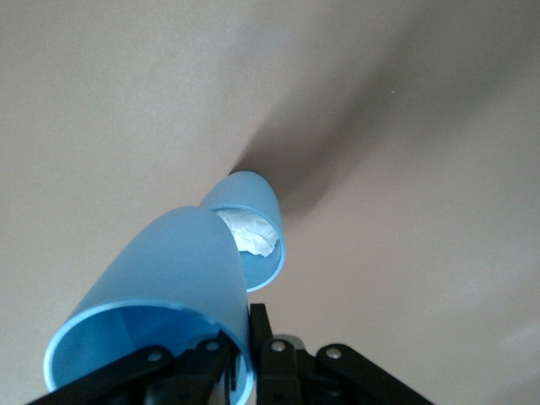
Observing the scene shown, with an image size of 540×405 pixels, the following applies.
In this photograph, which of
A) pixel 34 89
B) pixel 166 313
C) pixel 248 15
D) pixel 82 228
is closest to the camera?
pixel 166 313

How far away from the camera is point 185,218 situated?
170mm

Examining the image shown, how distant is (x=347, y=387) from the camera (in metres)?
0.10

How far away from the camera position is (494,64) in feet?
0.91

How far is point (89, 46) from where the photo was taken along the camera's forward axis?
0.28 m

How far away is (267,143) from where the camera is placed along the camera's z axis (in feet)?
1.03

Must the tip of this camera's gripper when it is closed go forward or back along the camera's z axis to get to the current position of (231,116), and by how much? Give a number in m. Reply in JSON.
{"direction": "forward", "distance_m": 0.141}

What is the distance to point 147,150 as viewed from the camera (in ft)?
1.06

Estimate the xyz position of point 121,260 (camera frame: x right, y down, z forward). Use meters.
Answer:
(-0.063, 0.023, 0.135)

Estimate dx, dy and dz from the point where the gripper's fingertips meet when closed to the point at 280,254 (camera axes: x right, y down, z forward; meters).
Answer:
(0.017, -0.021, 0.088)

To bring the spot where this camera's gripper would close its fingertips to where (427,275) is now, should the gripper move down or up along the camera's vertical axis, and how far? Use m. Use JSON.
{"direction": "down", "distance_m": 0.023}

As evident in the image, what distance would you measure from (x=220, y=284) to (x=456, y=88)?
275mm

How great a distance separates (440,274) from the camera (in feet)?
1.23

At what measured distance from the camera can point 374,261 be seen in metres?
0.37

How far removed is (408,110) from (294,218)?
153mm

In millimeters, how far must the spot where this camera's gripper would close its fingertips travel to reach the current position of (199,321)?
35

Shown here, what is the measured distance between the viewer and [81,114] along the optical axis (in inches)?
12.21

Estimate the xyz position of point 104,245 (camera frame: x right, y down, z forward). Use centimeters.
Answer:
(-19.5, 4.9, 37.7)

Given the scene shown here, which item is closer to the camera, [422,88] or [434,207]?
[422,88]

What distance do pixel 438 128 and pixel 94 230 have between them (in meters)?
0.38

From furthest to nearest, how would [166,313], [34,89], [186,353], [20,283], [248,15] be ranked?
[20,283]
[34,89]
[248,15]
[166,313]
[186,353]

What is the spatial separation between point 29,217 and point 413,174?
1.372 feet

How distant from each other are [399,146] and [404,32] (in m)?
0.10

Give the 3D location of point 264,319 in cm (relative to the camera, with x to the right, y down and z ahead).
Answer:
(-0.3, 5.0, 14.0)

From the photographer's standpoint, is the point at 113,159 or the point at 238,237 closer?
the point at 238,237

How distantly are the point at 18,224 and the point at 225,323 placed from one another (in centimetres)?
36.9
